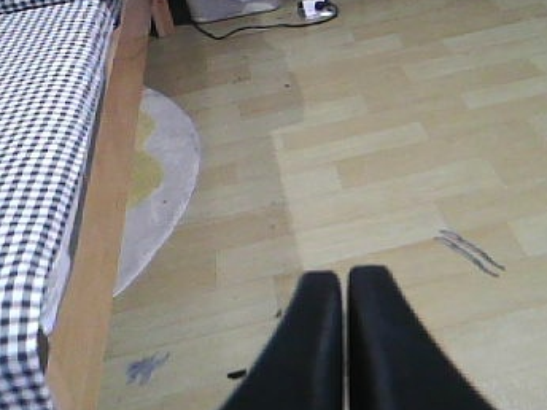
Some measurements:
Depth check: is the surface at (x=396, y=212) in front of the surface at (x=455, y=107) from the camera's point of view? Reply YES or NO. YES
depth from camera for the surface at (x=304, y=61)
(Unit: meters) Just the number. 2.44
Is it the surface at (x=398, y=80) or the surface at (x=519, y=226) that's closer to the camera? surface at (x=519, y=226)
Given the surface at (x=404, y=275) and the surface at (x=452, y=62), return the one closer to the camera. surface at (x=404, y=275)
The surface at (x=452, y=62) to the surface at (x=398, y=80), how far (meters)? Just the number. 0.18
